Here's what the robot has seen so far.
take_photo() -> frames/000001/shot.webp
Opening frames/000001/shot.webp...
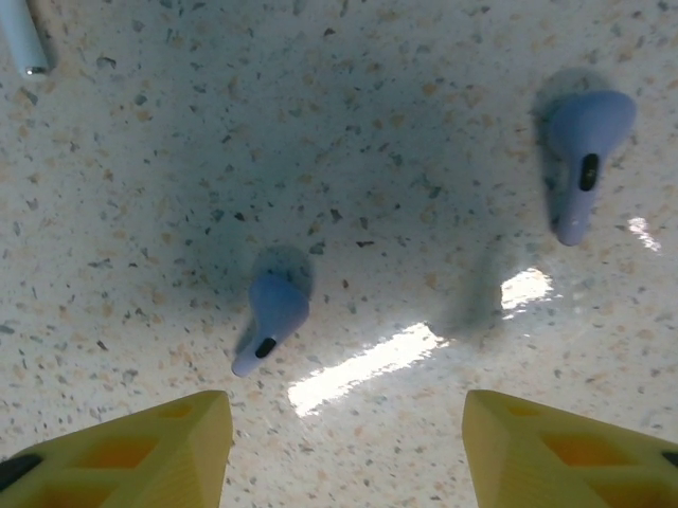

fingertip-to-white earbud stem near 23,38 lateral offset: left by 70 mm
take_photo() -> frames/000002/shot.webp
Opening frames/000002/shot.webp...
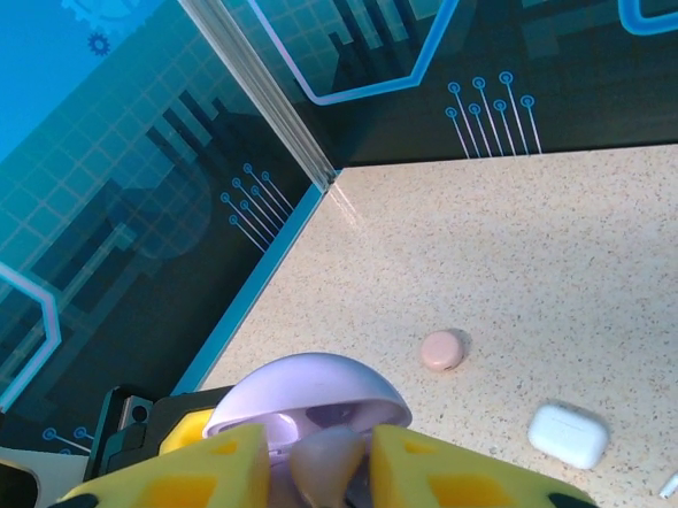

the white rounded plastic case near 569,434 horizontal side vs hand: right
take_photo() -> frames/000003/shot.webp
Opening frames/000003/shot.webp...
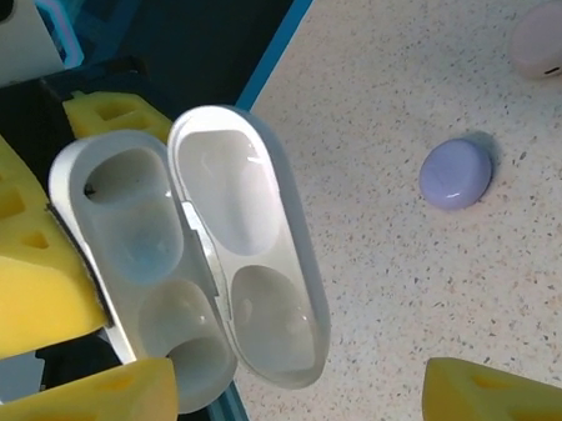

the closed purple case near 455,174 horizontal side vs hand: right
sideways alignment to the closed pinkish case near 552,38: right by 154 mm
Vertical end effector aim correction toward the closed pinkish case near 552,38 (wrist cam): up
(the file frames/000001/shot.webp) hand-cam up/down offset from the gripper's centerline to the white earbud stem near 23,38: up by 75 mm
